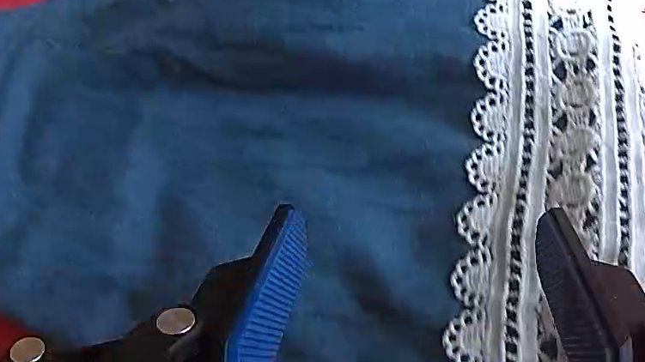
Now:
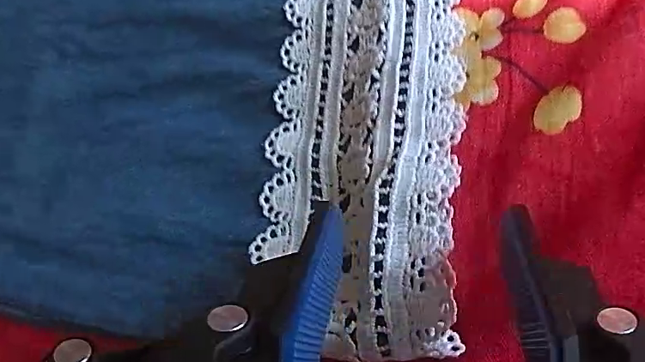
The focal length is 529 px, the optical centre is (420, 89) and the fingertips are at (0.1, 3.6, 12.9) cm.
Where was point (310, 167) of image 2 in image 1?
[508, 244]
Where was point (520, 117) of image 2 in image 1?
out of view
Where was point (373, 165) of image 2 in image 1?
[600, 254]
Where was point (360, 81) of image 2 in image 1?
[572, 160]
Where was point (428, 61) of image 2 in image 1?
[644, 148]
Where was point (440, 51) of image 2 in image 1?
out of view
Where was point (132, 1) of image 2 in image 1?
[279, 26]
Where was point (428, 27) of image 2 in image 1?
[637, 113]
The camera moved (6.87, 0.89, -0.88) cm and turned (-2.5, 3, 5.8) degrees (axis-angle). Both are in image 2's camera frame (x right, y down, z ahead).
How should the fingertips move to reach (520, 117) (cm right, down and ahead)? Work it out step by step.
Same point in image 1: out of view, so can't triangulate
Depth ≈ 17.1 cm
Right of the camera = (x − centre x) × depth / focal length = (520 − 420) × 17.1 / 529 = 3.2 cm
Down from the camera = (y − centre y) × depth / focal length = (117 − 89) × 17.1 / 529 = 0.9 cm
Offset = (right, down, depth) − fingertips = (3.2, 0.9, 17.1) − (0.1, 3.6, 12.9) = (3.1, -2.7, 4.2) cm
Between the fingers? no
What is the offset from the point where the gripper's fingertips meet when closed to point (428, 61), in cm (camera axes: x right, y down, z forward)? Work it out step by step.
Same point in image 1: (644, 148)
Lens distortion: too large to triangulate
Depth ≈ 17.2 cm
Right of the camera = (x − centre x) × depth / focal length = (428 − 420) × 17.2 / 529 = 0.3 cm
Down from the camera = (y − centre y) × depth / focal length = (61 − 89) × 17.2 / 529 = -0.9 cm
Offset = (right, down, depth) − fingertips = (0.3, -0.9, 17.2) − (0.1, 3.6, 12.9) = (0.2, -4.5, 4.3) cm
Between the fingers? no
